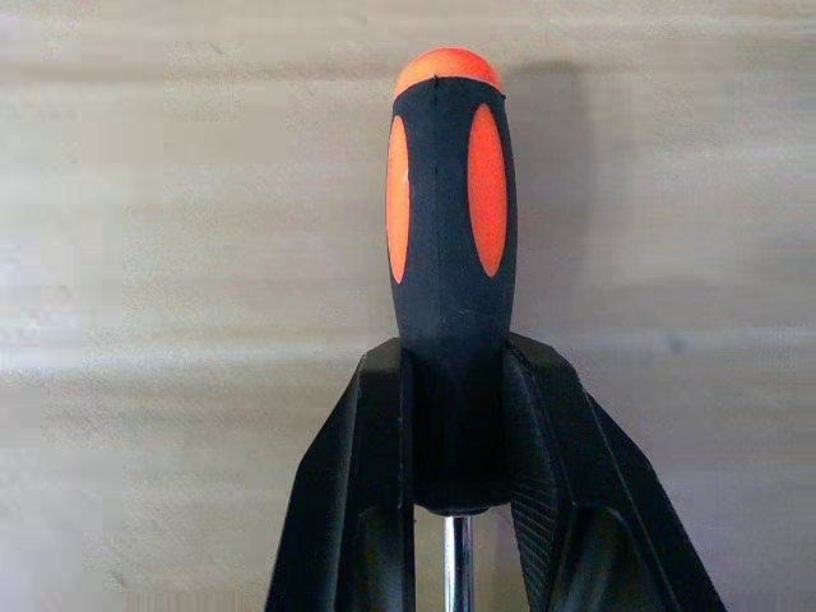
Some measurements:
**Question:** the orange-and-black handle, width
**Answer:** Roughly 2.2cm.

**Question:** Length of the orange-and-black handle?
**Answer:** Roughly 8.3cm.

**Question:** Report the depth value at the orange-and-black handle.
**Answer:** Roughly 8.6cm.

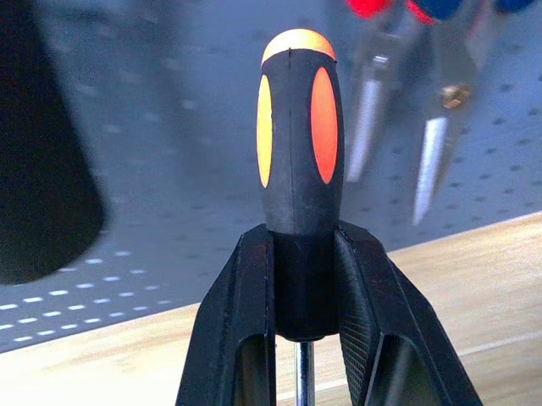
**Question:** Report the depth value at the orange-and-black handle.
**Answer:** Roughly 8.3cm.

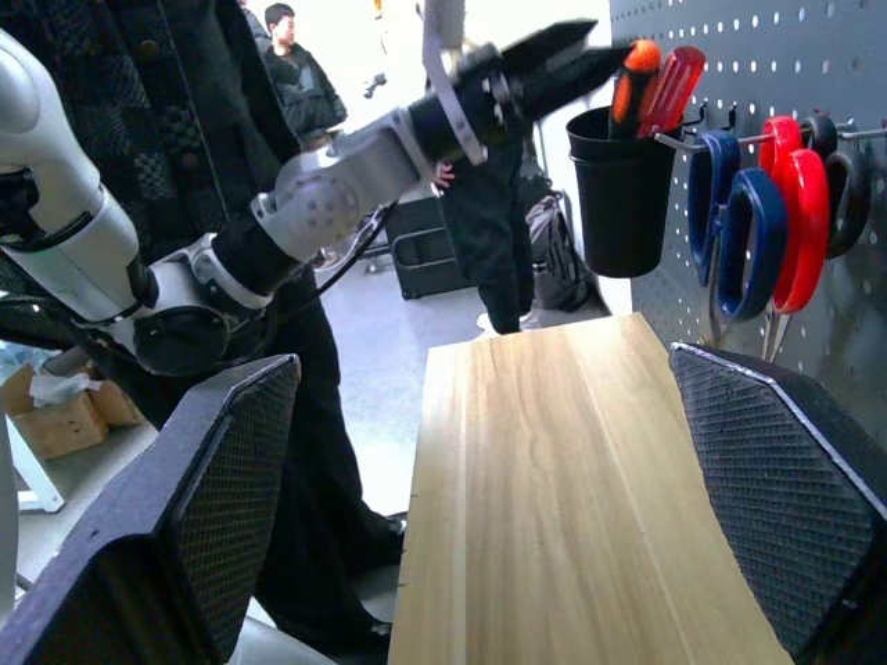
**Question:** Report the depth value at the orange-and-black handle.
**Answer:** Roughly 33.2cm.

